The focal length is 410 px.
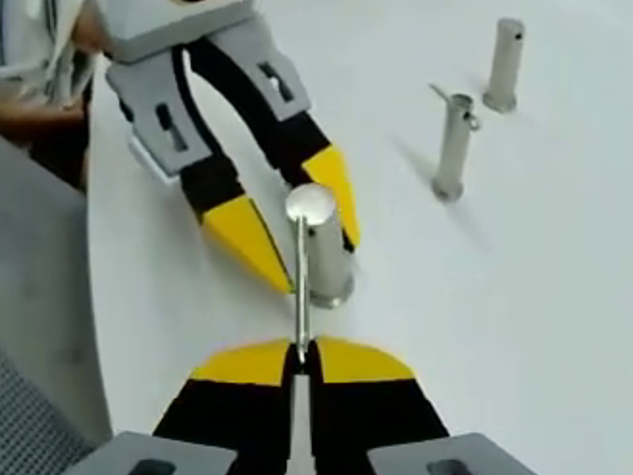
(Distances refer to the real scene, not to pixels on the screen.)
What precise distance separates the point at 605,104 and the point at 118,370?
37.4cm

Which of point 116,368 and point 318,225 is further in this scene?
point 116,368

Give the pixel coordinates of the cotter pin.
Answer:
(301, 302)

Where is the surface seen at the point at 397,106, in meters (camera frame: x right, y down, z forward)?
(0.059, -0.092, 0.278)

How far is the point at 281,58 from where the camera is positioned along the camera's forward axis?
0.627 ft

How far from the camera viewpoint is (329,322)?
0.19m

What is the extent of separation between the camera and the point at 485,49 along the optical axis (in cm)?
31.2

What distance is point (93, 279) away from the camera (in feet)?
0.71

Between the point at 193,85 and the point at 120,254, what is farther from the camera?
the point at 193,85

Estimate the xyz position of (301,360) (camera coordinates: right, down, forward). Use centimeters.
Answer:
(-0.4, 3.8, 12.2)

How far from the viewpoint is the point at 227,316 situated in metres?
0.20

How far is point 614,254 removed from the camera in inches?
7.19

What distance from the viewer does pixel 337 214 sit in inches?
5.82

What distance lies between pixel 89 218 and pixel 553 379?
284 millimetres

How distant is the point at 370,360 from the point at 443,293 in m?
0.10

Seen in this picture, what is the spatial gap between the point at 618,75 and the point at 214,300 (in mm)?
372

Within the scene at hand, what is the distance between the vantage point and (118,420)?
6.52 inches

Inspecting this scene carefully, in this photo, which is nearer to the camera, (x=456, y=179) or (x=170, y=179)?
(x=170, y=179)
